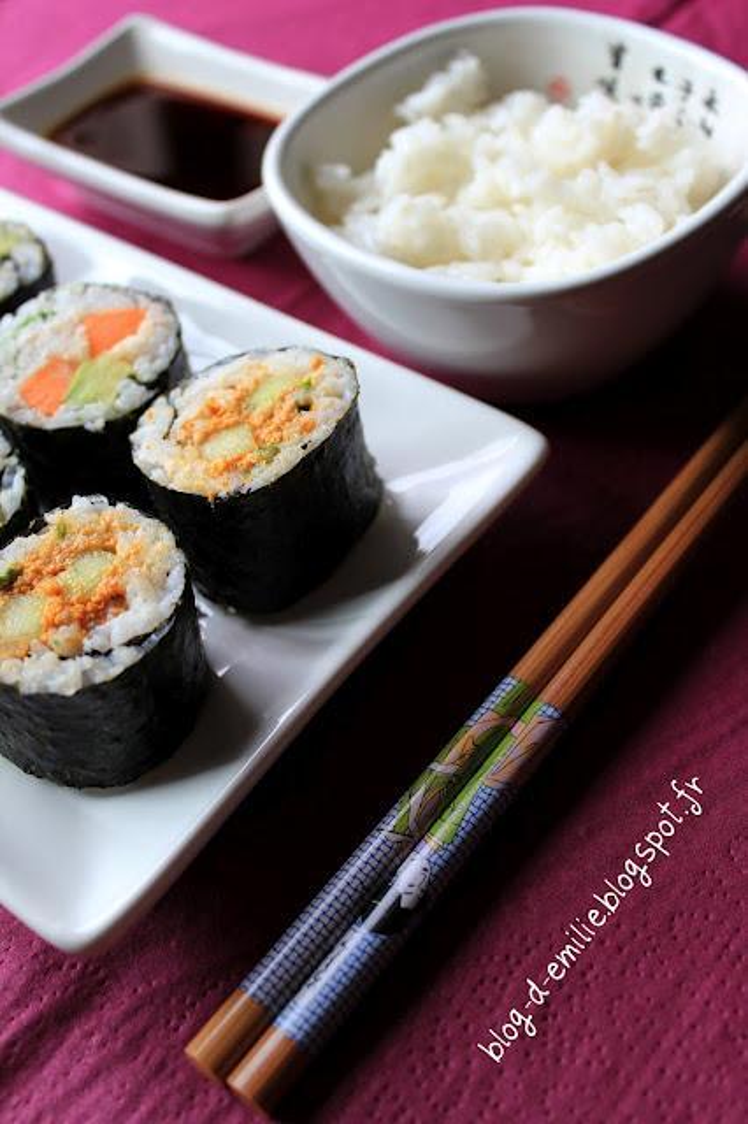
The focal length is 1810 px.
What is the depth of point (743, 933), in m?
0.31
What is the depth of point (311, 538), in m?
0.35
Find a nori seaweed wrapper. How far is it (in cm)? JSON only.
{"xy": [278, 524], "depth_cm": 34.6}
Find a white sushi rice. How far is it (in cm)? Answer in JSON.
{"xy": [518, 180], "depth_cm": 38.8}
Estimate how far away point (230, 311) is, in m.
0.41
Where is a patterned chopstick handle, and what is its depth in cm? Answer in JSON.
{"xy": [418, 884], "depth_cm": 30.8}
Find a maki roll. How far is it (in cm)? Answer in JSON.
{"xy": [262, 471], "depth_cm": 34.5}
